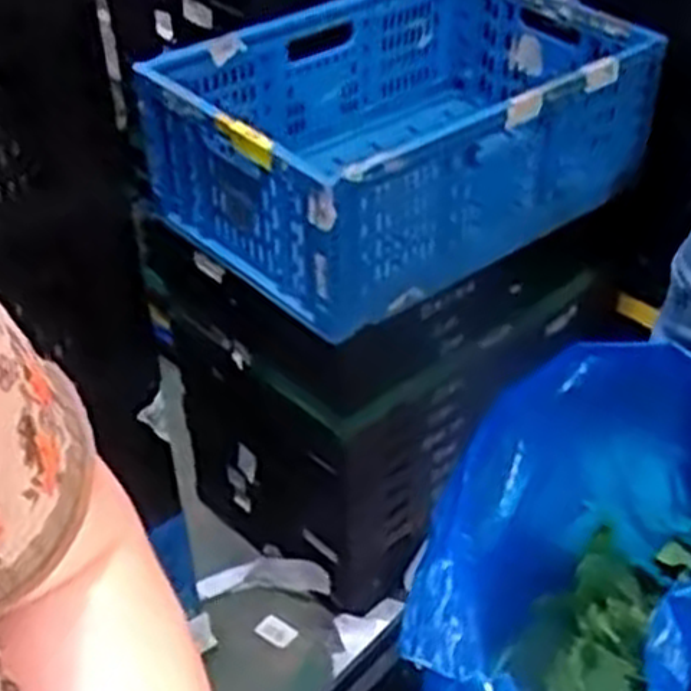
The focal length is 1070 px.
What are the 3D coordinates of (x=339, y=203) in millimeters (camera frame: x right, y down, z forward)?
(-7, -161, 1259)

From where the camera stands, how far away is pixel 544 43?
1.66 meters

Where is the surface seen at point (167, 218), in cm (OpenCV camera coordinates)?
(-24.6, -17.4, 153.1)

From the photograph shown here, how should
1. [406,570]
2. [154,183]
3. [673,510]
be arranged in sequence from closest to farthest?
[673,510] < [154,183] < [406,570]

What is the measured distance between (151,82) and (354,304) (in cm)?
37.7

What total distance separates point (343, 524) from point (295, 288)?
38.1cm

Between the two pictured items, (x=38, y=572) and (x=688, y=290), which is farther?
(x=688, y=290)

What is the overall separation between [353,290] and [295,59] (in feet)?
1.37

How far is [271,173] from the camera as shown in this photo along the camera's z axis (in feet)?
4.21

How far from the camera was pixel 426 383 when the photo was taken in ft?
4.84

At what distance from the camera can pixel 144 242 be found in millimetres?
1608

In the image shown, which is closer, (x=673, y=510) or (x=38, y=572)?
(x=38, y=572)

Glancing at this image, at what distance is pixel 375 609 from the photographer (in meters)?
1.66

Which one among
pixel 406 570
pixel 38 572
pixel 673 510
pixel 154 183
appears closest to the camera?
pixel 38 572

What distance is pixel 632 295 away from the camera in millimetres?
1790

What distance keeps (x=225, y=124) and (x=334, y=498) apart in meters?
0.55

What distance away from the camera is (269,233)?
1359 millimetres

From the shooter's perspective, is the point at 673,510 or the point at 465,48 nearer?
the point at 673,510

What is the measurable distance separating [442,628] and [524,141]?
3.260 feet

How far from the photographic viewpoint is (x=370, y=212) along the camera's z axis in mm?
1329

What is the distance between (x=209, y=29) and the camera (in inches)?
64.72

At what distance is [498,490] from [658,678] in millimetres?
180

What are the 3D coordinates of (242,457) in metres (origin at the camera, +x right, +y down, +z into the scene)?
(-0.162, 0.177, 1.684)
